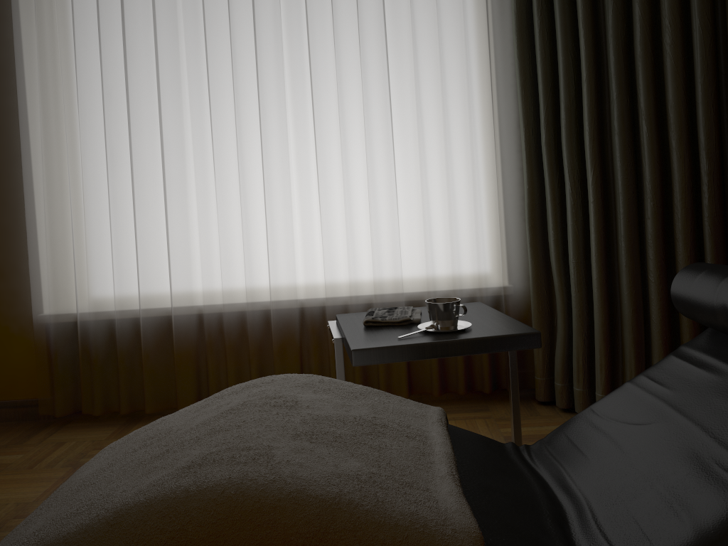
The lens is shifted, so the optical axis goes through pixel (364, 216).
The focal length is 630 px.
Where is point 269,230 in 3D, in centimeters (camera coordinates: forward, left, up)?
(266, 40, -6)

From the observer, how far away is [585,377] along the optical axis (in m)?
2.39

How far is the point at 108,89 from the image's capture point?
2.69 m

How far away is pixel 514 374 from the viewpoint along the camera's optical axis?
1905mm

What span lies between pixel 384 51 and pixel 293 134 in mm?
517

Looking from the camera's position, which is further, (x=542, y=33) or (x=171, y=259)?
(x=171, y=259)

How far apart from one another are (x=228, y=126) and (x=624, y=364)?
1.84m

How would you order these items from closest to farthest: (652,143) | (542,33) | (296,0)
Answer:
(652,143) → (542,33) → (296,0)

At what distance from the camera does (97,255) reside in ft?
8.91

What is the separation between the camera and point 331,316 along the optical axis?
8.77ft

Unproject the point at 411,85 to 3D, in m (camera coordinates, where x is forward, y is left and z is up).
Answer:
(2.67, -0.20, 0.56)

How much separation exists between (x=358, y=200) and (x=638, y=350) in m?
1.23

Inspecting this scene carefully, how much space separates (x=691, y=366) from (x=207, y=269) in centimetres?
195

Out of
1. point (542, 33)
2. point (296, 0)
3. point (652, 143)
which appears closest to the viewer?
point (652, 143)

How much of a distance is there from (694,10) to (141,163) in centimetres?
218

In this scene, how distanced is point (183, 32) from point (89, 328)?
1341 mm

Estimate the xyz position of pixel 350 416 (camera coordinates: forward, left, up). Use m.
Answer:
(1.19, 0.03, -0.38)

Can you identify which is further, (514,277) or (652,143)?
(514,277)

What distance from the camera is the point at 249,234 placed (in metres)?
2.68

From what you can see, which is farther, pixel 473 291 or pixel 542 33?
pixel 473 291

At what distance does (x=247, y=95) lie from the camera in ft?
8.83

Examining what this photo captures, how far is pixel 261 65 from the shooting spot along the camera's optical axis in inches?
105

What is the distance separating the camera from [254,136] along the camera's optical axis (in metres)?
2.70
